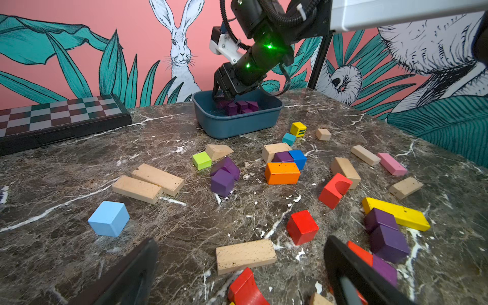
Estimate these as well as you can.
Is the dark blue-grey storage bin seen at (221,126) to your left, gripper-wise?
yes

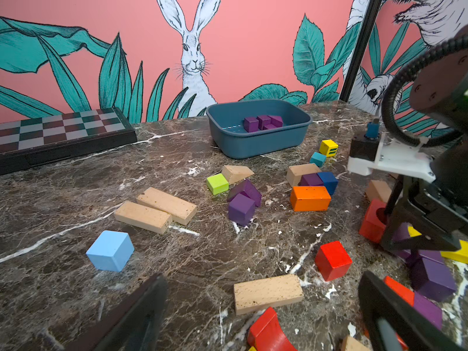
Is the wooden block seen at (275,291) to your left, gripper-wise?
no

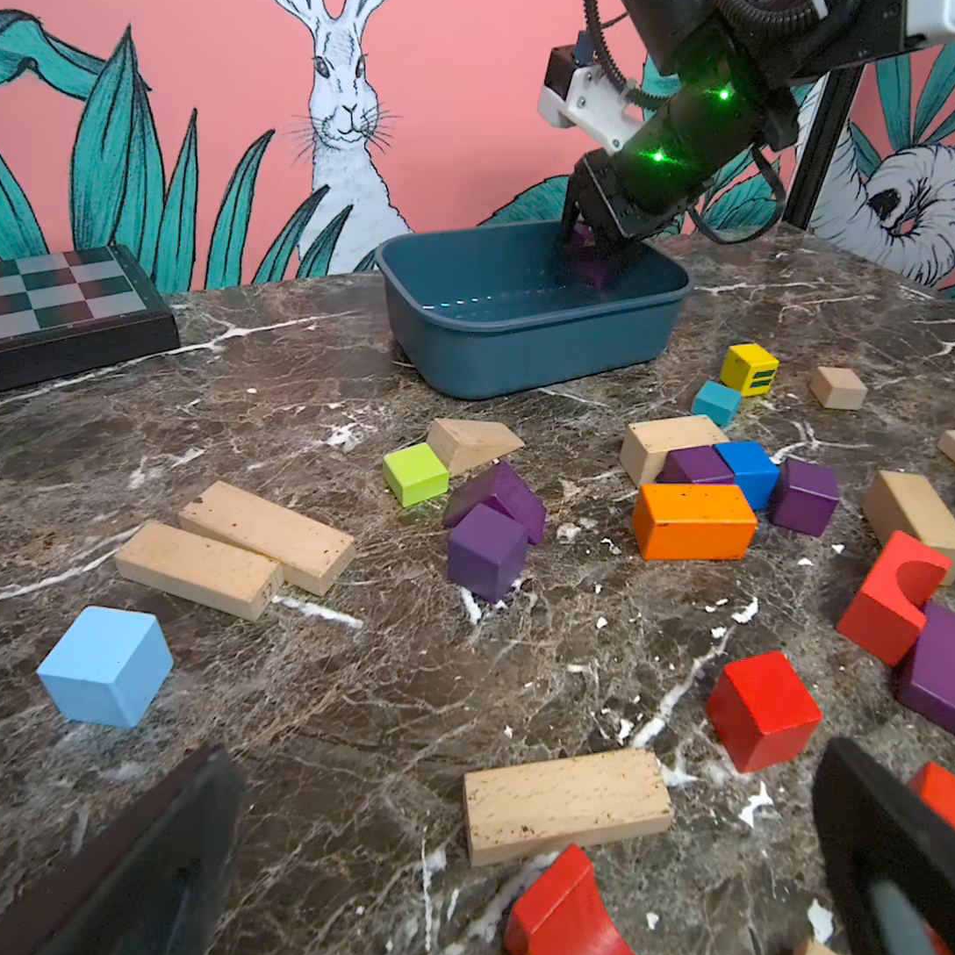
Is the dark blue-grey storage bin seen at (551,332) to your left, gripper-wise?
no

